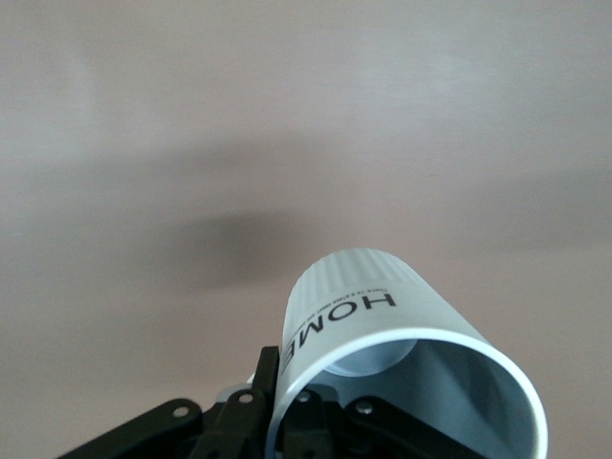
i need the depth for the cup near (x=382, y=354)
Roughly is fine.
Answer:
20 centimeters
Need depth of the spot at pixel (x=482, y=134) from the camera. Roughly is fine.
Answer:
39 centimeters
What distance is there between the spot at pixel (x=210, y=44) and the cup near (x=382, y=354)? Roughly is fine.
Answer:
34 centimeters
Guess how far the spot at pixel (x=441, y=90) is from the lens. Roughly is fine.
Answer:
38 centimeters
What's the distance between the spot at pixel (x=251, y=66) and the spot at pixel (x=77, y=350)? Roughly is fine.
Answer:
43 centimeters
Compute the depth of the spot at pixel (x=251, y=66) in camera coordinates. Roughly is fine.
Answer:
38 centimeters
How far back from the lens is the spot at pixel (x=592, y=280)? Roughly is fine.
Answer:
44 centimeters
Check whether the distance from the camera to the spot at pixel (x=275, y=123) is below 22 centimeters. Reply YES or NO.
Answer:
NO
